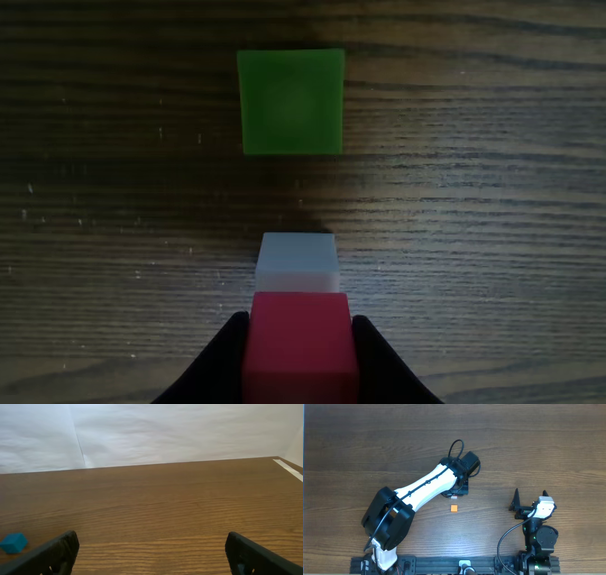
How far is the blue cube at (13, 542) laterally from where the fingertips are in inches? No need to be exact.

left 10 inches

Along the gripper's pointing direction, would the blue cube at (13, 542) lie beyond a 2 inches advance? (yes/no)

yes

